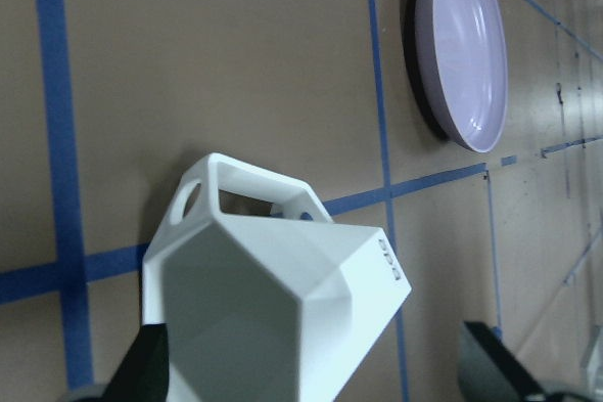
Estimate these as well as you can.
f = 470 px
What is the up/down distance the TCP must travel in the tool frame to align with the plate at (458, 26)? [mm]
Up 154 mm
Need depth of the plate from the camera. [mm]
463 mm
Looking at this frame, should the TCP go left to align with the plate?
No
